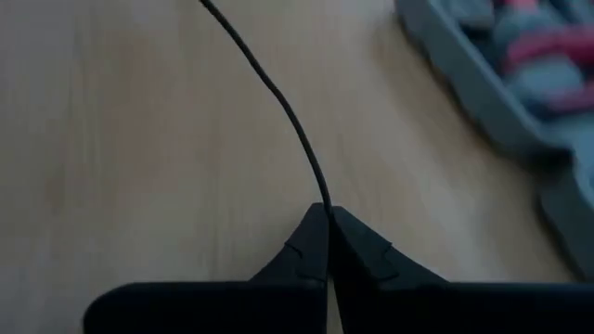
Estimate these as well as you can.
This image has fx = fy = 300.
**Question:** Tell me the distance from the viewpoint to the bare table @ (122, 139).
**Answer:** Around 11.2 cm.

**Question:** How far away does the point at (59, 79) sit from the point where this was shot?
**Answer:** It's 11.8 cm away.

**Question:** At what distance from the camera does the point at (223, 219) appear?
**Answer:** 10.6 cm from the camera.

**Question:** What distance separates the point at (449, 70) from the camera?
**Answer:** 14.5 cm from the camera.

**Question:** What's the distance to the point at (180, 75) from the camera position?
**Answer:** Roughly 12.9 cm from the viewpoint.

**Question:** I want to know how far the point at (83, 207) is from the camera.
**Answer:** It's roughly 9.9 cm from the lens.

